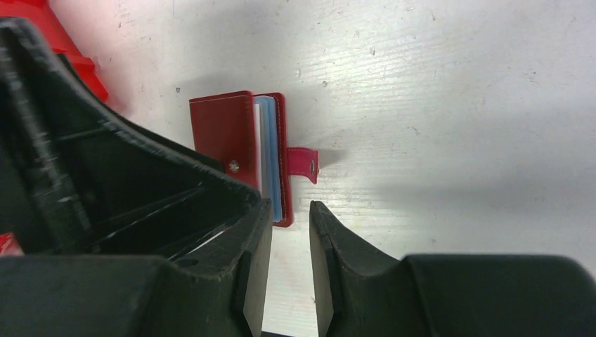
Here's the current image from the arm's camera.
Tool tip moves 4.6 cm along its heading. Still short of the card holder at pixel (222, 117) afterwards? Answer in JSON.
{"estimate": true}
